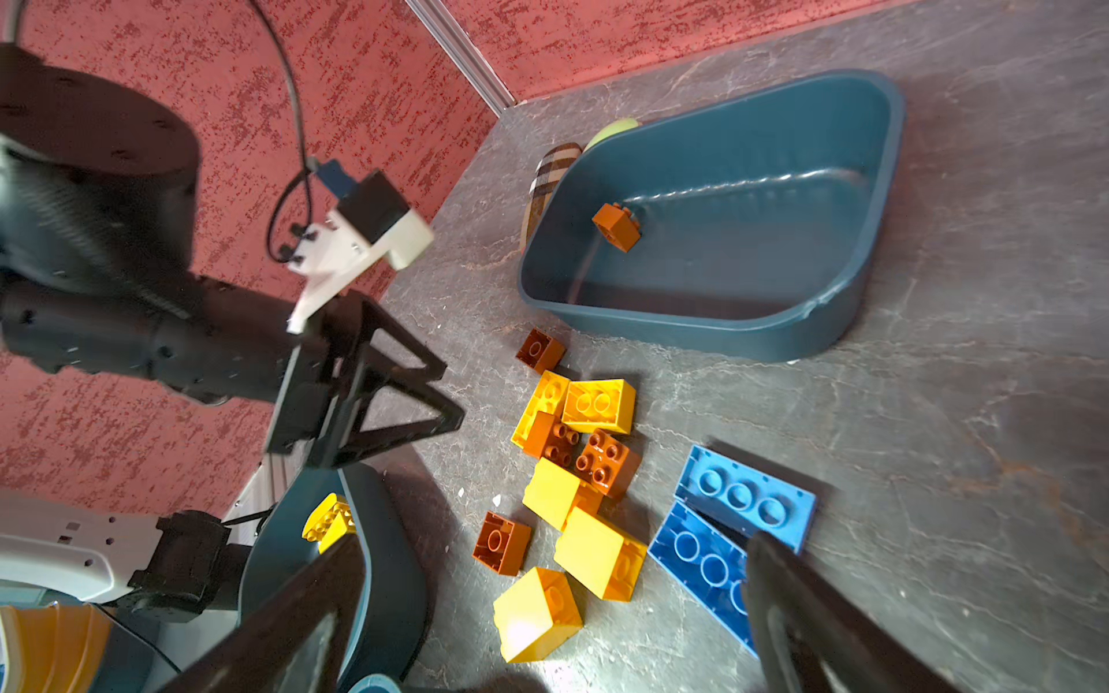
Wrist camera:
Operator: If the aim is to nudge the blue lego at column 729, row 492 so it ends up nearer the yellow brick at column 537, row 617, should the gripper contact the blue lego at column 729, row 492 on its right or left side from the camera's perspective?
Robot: right
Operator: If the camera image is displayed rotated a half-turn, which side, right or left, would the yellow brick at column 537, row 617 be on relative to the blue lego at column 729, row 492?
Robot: right
